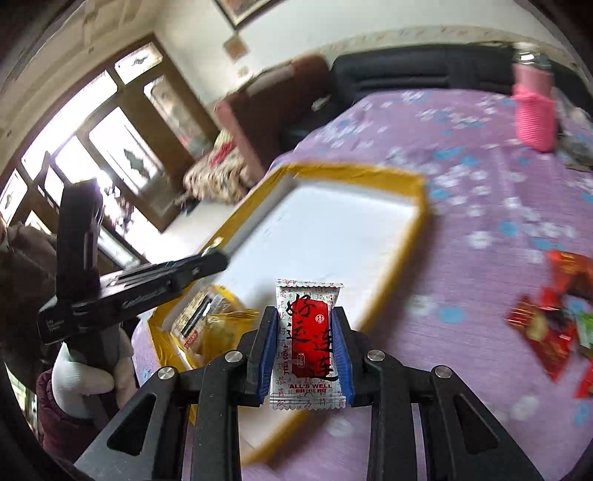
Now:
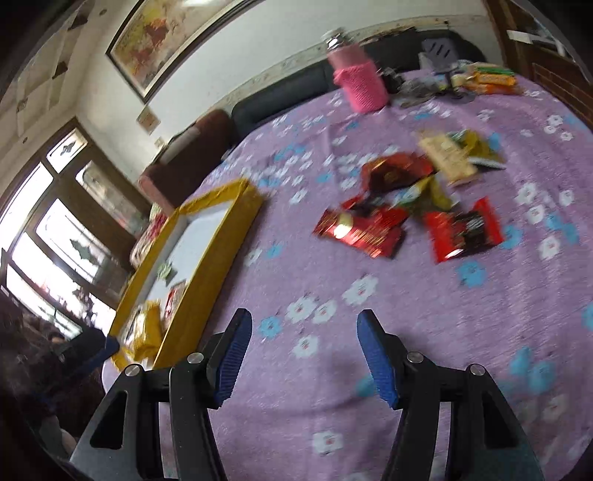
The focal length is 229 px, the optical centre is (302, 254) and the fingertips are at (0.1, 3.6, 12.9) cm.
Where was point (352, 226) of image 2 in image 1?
[544, 334]
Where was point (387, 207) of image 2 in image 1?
[574, 324]
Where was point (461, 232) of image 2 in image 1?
out of view
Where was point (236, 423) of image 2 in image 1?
out of view
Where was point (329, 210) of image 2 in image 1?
[528, 300]
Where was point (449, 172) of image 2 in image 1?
out of view
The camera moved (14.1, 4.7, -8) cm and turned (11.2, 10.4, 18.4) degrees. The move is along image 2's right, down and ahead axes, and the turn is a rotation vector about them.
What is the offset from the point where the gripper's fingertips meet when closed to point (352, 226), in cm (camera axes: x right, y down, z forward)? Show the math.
In image 1: (544, 334)
Lens distortion: too large to triangulate
Estimated depth ≈ 19.7 cm
Right of the camera = (x - centre x) · depth / focal length = (352 - 302) · 19.7 / 229 = 4.3 cm
Down from the camera = (y - centre y) · depth / focal length = (226 - 254) · 19.7 / 229 = -2.4 cm
Offset = (right, down, depth) - fingertips = (4.3, -2.4, 19.7) - (0.1, 3.6, 12.9) = (4.2, -6.0, 6.8) cm
If I closed now, would that point be between the fingertips? no
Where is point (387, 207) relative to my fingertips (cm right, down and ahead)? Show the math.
In image 1: (574, 324)
Lens distortion: too large to triangulate
Estimated depth ≈ 18.8 cm
Right of the camera ≈ 7.5 cm
Down from the camera ≈ -4.1 cm
Offset = (right, down, depth) - fingertips = (7.5, -4.1, 18.8) - (0.1, 3.6, 12.9) = (7.4, -7.7, 5.9) cm
If I closed now, would that point be between the fingertips? no
